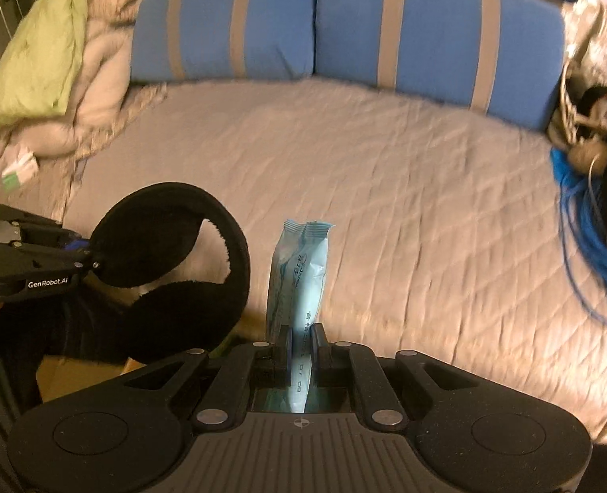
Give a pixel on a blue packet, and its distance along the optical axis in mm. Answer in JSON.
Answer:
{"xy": [299, 278], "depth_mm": 131}

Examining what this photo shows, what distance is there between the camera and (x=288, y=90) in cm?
65.8

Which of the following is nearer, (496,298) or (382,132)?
(496,298)

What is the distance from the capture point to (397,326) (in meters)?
0.340

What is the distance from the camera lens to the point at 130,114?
27.56 inches

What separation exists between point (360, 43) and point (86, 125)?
0.784 meters

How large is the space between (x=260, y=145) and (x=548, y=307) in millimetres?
553

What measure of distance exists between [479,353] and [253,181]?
1.380 feet

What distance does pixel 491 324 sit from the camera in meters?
0.309

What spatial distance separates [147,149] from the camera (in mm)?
593

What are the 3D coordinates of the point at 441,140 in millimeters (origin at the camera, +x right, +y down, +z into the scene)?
(260, -203, 500)

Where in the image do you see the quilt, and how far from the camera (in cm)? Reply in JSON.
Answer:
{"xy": [385, 202], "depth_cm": 42.8}

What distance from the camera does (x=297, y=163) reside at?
500 mm

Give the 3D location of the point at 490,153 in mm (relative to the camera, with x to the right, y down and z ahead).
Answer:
(350, -179, 463)

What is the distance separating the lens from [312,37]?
61.2cm

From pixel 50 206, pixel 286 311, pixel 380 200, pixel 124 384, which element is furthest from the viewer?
pixel 50 206

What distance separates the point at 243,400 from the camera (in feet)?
0.205

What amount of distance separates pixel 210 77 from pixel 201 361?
0.886 metres

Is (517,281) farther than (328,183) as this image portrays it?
No
